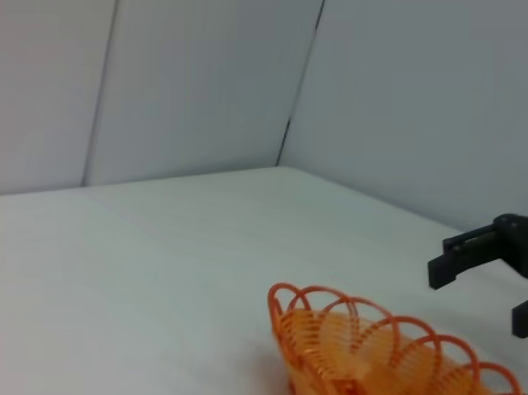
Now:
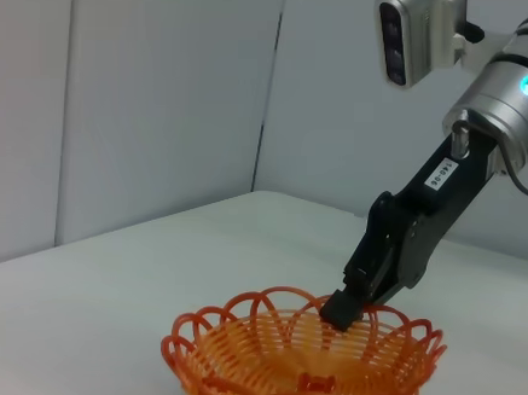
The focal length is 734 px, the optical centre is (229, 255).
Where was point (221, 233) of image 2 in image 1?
[242, 199]
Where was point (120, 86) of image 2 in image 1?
[162, 40]
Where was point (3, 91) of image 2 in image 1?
[51, 26]
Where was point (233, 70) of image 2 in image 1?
[273, 44]
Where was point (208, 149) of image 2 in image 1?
[239, 118]
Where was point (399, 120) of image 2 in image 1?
[430, 112]
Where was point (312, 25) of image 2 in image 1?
[355, 10]
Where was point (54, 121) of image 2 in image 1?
[96, 64]
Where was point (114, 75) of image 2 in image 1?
[158, 29]
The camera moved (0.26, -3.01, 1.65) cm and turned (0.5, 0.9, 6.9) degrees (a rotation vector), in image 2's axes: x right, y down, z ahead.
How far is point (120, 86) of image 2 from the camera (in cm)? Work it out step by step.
In image 1: (162, 40)
Lens distortion: small
With the camera's turn undone = (162, 40) rotated by (-0.5, -0.9, -6.9) degrees = (126, 57)
Disparity in y = 57 - 86 = -29 px
Pixels from centre = 57 - 255 = -198 px
Depth = (focal length × move down - pixels from centre × move ahead) / disparity = (734 × (-3.01) - (-198) × 1.65) / (-29) = (-2209.34 - (-326.7)) / (-29) = -1882.64 / (-29) = 64.9 cm
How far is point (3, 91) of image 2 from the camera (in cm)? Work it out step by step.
In image 1: (51, 26)
Lens distortion: small
With the camera's turn undone = (51, 26) rotated by (-0.5, -0.9, -6.9) degrees = (13, 56)
Disparity in y = 56 - 91 = -35 px
Pixels from centre = 56 - 255 = -199 px
Depth = (focal length × move down - pixels from centre × move ahead) / disparity = (734 × (-3.01) - (-199) × 1.65) / (-35) = (-2209.34 - (-328.35)) / (-35) = -1880.99 / (-35) = 53.7 cm
